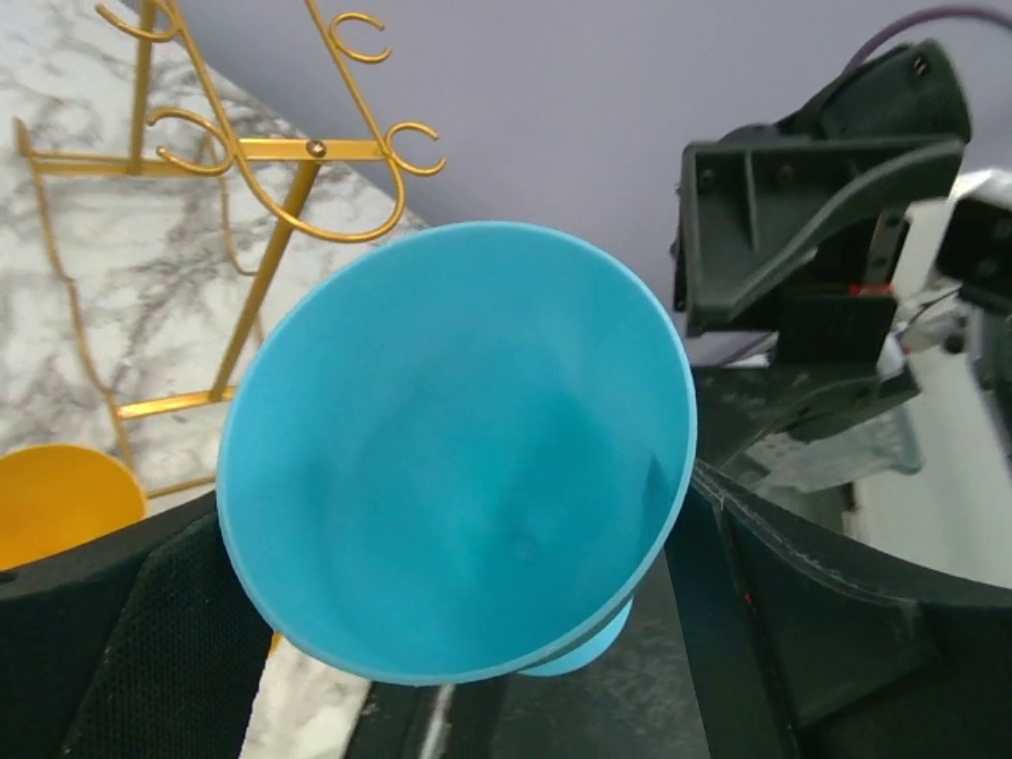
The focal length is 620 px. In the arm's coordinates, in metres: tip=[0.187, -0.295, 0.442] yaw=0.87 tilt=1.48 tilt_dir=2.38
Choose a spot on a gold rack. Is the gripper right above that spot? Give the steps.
Gold rack: at (244, 151)
Where the gripper would land: (434, 499)
Error right in the picture: about -0.073 m
Error up in the picture: about 0.178 m
Picture right, in the arm's axes = (cos(yaw), sin(yaw)) = (cos(0.87), sin(0.87)) = (0.645, 0.764)
Picture up, in the arm's axes = (-sin(yaw), cos(yaw)) = (-0.764, 0.645)
Move = error right * picture right + error up * picture up = -0.073 * (0.645, 0.764) + 0.178 * (-0.764, 0.645) = (-0.183, 0.059) m
New position = tip + move = (0.187, -0.295) + (-0.183, 0.059) = (0.004, -0.236) m
Distance to move = sqrt((-0.183)^2 + 0.059^2) = 0.192 m
Lined up (within 0.02 m)? 0.192 >= 0.02, so no
